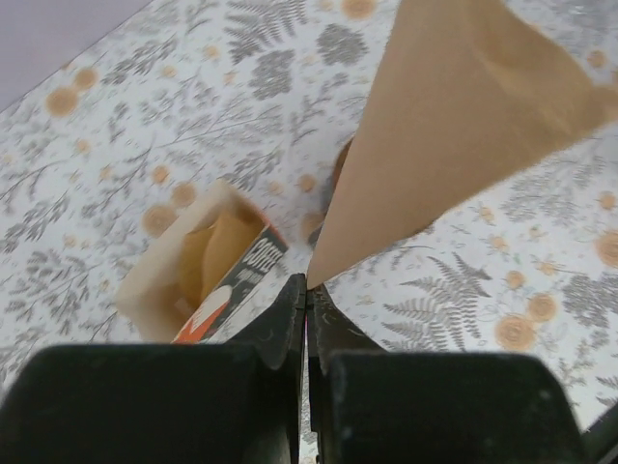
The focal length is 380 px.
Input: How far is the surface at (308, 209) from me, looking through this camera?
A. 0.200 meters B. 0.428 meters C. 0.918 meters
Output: B
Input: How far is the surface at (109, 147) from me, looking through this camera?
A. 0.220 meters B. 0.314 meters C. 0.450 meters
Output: C
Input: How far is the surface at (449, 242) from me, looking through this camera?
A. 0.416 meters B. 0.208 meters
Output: A
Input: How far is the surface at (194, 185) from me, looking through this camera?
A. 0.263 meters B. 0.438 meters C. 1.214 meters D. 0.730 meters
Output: B
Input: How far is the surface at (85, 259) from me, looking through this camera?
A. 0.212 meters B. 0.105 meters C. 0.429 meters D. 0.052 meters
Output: C
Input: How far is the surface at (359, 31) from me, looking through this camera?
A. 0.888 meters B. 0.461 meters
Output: B
